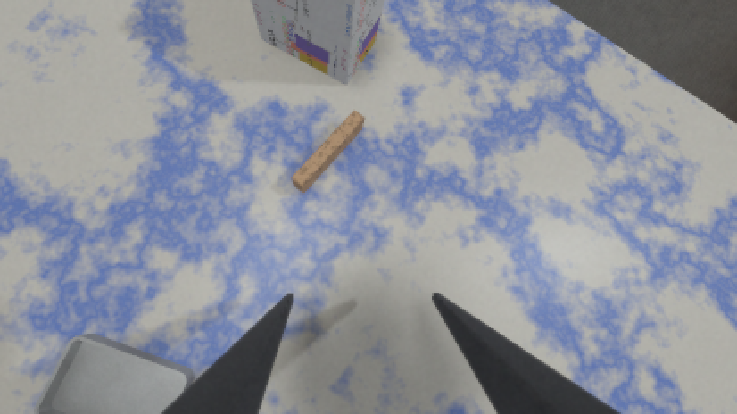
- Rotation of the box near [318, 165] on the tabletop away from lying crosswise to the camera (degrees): 51 degrees
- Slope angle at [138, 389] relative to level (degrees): 0 degrees
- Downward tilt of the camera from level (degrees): 75 degrees
